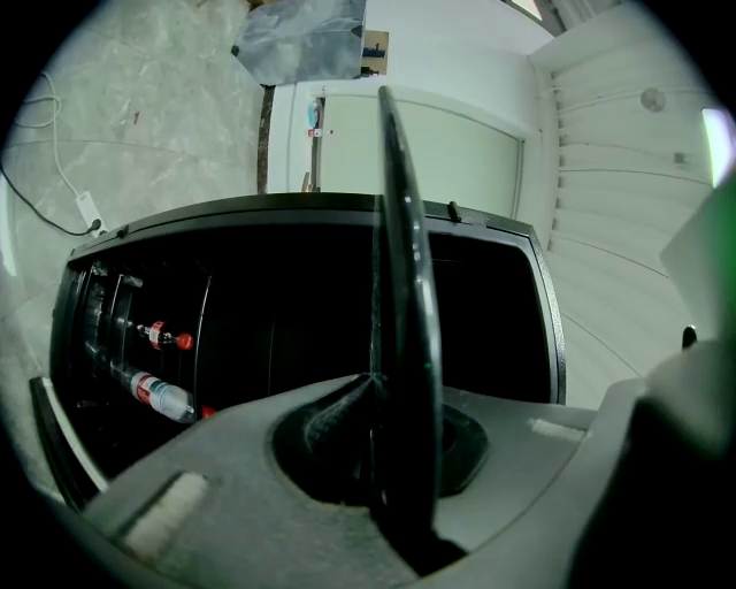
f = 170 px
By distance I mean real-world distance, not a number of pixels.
Distance from the point at 460,171 to the point at 328,154?
It's about 4 ft.
Identify whichever of the point at 328,154 and the point at 472,203 lies farther from the camera.
I'd go with the point at 472,203.
Determine the distance from the point at 472,203 to the point at 361,190.
Straight line: 4 ft.
Say which is more distant from the camera: the point at 460,171 or the point at 284,173.
The point at 460,171.
What's the range from the camera to the point at 361,190?
I'd say 5 ft.
Estimate how far from the lens the point at 505,204 is.
5 ft.
Are the camera and the point at 427,194 less than 3 ft apart? (yes/no)
No.
